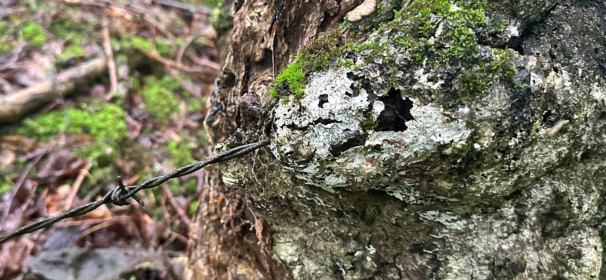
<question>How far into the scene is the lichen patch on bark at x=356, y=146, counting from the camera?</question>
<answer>303 millimetres</answer>
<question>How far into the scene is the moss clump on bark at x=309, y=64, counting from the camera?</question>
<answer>320 millimetres</answer>
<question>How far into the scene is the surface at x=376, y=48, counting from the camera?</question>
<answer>301 millimetres</answer>
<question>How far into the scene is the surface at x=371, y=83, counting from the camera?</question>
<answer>299 millimetres</answer>
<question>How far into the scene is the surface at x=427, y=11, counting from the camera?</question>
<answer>295 millimetres</answer>
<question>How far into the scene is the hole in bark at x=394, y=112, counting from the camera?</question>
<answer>300 millimetres</answer>
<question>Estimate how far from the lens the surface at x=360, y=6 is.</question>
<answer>328 millimetres</answer>
